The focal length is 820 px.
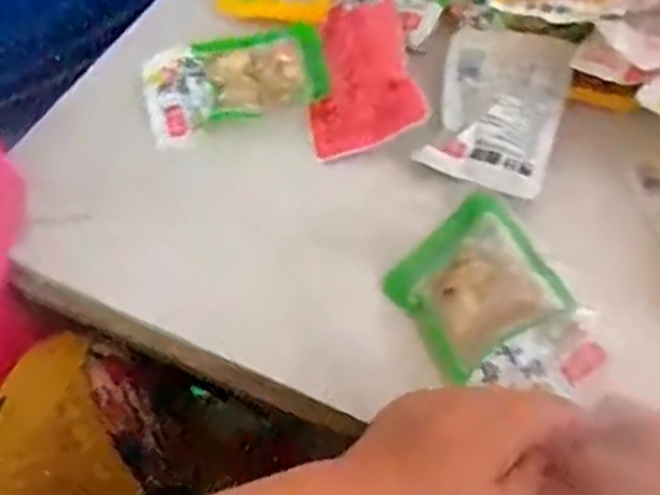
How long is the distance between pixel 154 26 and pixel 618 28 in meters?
0.32

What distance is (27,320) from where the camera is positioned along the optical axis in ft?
1.62

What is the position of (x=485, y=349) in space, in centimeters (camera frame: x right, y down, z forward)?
(8.0, 5.2, 42.1)

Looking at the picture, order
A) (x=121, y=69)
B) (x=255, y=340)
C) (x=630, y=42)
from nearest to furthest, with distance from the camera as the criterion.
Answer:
(x=255, y=340) → (x=630, y=42) → (x=121, y=69)

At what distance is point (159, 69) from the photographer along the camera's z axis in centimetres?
56.3

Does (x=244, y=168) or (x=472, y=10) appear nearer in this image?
(x=244, y=168)

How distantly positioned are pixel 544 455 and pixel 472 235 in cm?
14.5

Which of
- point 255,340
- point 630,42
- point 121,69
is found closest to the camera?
point 255,340

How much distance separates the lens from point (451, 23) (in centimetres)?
57.4

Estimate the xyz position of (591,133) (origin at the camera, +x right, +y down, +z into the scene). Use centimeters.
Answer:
(16.5, -7.2, 52.2)

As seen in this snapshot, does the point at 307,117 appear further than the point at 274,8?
No

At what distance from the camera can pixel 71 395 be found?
0.46 meters

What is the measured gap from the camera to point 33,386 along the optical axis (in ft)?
1.52

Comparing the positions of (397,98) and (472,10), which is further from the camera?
(472,10)

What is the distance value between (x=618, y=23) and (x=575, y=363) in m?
0.23

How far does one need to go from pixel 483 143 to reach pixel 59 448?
0.30m

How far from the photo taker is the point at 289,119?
54.0cm

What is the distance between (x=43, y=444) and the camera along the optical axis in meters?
0.45

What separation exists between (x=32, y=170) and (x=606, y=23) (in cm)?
36.8

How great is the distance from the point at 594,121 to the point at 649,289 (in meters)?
0.13

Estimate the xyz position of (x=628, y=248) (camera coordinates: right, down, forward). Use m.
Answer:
(0.171, 0.001, 0.474)

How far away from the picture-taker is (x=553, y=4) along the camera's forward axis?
0.54m

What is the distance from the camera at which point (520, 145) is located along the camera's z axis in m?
0.49
